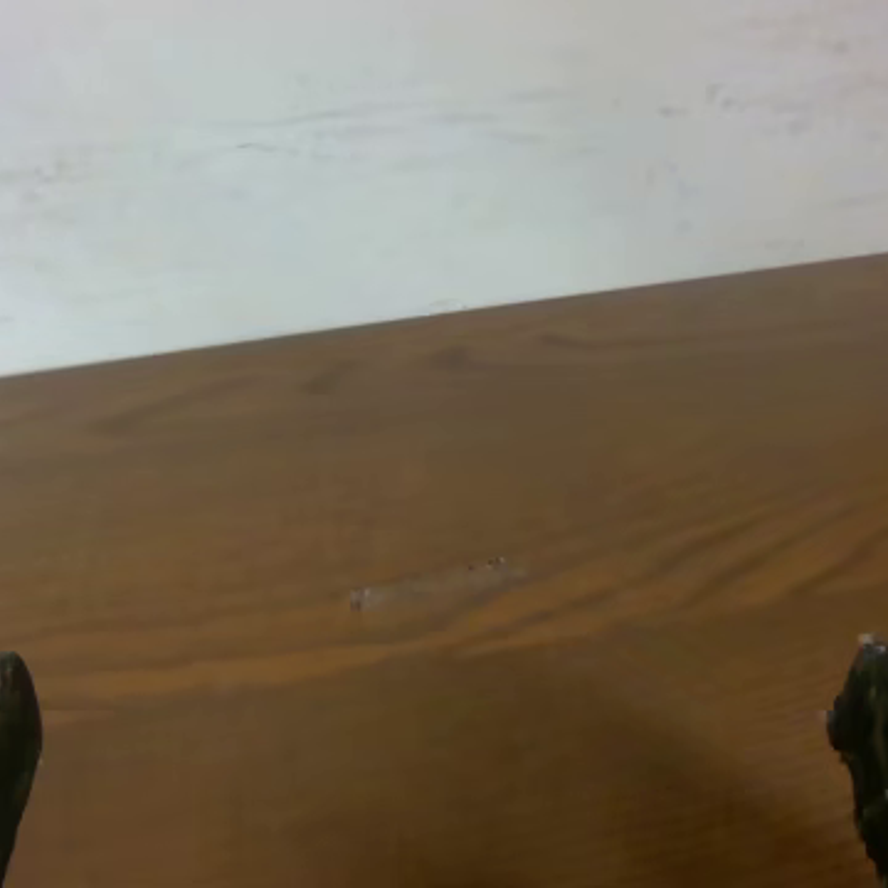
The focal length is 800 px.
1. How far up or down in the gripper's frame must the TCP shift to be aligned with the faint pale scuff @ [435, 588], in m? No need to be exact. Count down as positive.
0.14
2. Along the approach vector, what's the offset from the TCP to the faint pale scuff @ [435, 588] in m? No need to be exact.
0.23
